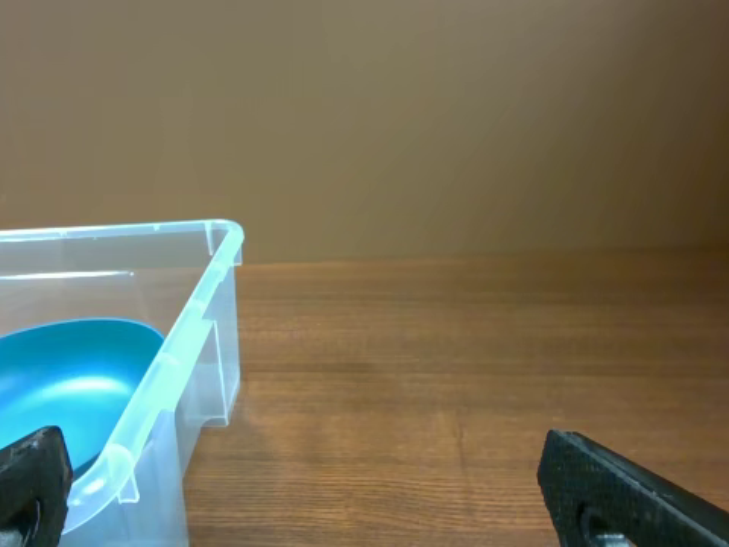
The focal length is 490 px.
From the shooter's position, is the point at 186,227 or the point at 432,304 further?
the point at 432,304

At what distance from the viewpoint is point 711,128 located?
1.905 ft

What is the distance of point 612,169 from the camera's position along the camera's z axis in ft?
1.961

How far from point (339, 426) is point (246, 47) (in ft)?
1.312

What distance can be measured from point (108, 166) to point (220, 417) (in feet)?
1.218

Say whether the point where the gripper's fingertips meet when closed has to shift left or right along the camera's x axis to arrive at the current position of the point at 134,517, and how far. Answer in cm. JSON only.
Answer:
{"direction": "left", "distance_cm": 8.6}

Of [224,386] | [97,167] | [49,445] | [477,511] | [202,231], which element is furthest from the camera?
[97,167]

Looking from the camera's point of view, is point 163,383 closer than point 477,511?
Yes

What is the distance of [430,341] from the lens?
0.466 metres

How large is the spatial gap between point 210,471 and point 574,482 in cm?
29.5

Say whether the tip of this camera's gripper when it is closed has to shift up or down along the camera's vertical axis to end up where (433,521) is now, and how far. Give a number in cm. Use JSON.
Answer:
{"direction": "down", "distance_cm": 11.2}

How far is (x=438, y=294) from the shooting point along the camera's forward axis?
549 millimetres

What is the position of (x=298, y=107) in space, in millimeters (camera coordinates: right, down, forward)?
(-75, -187, 547)

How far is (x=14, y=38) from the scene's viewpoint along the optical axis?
0.497m

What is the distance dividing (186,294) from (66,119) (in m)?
0.316

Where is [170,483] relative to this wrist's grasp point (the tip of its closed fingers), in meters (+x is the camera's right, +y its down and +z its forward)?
(-0.089, 0.073, 0.147)

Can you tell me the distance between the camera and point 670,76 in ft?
1.816

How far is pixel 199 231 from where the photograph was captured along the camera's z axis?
1.231ft

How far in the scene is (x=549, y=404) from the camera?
1.272 ft

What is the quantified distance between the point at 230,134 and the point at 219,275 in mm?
313

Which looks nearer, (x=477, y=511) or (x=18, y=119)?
(x=477, y=511)

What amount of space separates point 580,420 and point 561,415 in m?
0.013

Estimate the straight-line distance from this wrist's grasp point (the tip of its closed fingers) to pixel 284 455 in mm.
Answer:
267

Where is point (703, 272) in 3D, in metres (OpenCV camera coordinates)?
(0.375, -0.001, 0.582)

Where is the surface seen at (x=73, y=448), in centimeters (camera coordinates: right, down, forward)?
(-19.6, 11.9, 31.4)

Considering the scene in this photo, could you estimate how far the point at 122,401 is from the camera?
1.133 feet

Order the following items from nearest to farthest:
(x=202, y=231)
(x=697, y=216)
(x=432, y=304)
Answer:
1. (x=202, y=231)
2. (x=432, y=304)
3. (x=697, y=216)
